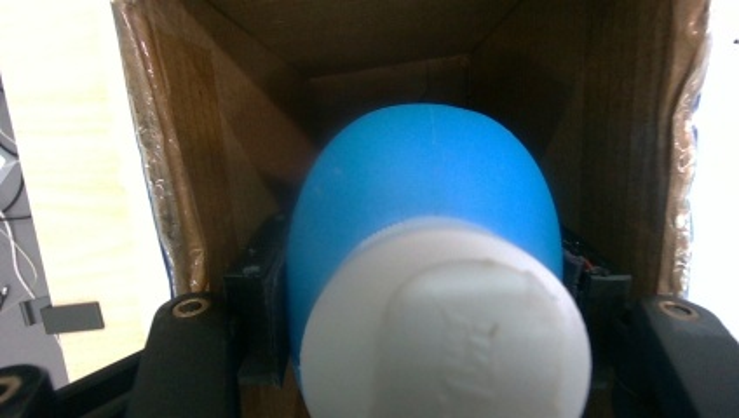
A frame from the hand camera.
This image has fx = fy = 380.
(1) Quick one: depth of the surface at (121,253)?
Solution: 27cm
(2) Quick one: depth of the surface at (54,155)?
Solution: 26cm
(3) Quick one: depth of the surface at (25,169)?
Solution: 26cm
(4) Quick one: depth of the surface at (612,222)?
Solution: 8cm
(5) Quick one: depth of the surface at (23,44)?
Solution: 25cm
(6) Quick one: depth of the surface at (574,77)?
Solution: 10cm
